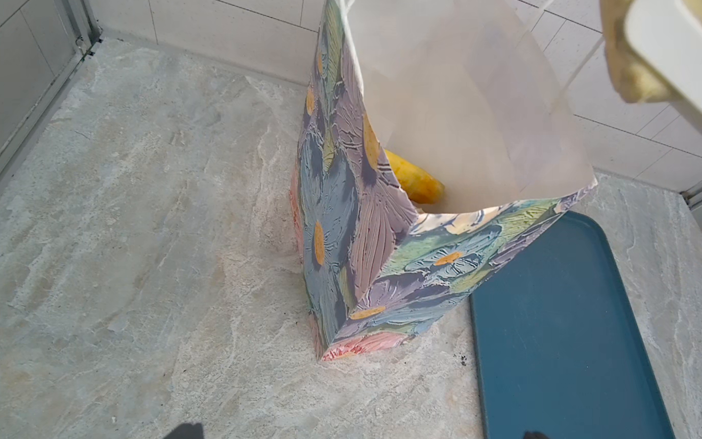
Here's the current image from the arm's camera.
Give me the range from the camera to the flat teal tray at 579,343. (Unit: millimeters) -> 447 millimeters
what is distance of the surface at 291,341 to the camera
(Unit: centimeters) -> 36.0 centimeters
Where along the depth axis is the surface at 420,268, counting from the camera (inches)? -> 7.3 inches
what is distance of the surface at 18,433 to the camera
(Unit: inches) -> 10.7 inches
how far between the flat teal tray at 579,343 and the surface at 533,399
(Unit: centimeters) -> 11.9 centimeters
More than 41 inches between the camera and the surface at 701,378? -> No
